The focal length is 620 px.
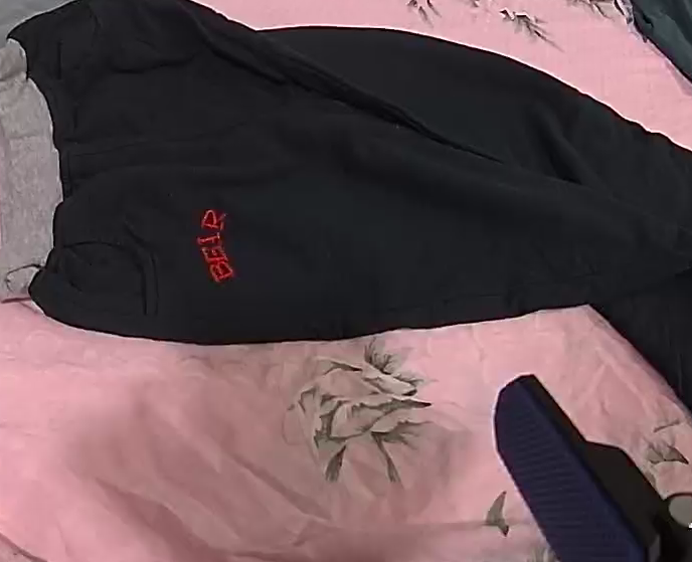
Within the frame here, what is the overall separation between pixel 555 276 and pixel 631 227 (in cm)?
7.2

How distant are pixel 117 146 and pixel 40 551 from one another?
26.5cm

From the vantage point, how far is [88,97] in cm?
40.9

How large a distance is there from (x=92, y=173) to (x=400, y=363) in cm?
23.0

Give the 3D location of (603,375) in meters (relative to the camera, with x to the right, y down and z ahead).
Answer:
(0.164, 0.062, 0.367)

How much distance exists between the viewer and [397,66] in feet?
1.507

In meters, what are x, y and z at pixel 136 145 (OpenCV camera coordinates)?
(-0.140, -0.091, 0.393)

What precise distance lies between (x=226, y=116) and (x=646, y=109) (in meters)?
0.384

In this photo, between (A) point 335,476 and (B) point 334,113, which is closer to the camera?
(A) point 335,476

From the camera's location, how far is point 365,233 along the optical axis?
39.2 cm

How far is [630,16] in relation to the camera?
1.949ft

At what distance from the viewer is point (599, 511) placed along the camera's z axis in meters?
0.082

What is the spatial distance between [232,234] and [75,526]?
195 millimetres

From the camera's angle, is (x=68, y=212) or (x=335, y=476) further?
(x=68, y=212)

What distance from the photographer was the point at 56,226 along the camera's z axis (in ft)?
1.136

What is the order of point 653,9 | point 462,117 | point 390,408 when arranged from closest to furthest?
point 390,408
point 462,117
point 653,9

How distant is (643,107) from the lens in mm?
518

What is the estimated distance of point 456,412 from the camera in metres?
0.345

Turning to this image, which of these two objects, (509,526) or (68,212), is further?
(68,212)

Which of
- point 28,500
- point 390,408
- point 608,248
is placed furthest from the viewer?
point 608,248

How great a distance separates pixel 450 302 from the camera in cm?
37.9

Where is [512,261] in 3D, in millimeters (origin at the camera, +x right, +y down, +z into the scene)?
(110, -11, 397)
